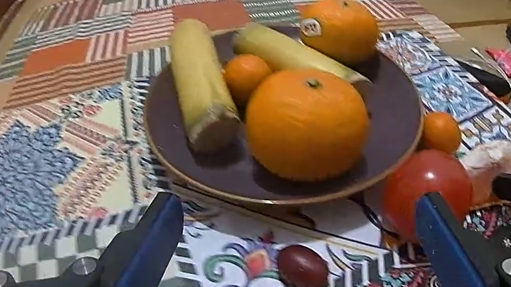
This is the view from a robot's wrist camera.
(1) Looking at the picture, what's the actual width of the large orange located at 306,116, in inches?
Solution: 2.5 in
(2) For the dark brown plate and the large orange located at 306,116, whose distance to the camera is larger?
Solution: The dark brown plate
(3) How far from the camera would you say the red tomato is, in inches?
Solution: 6.3 in
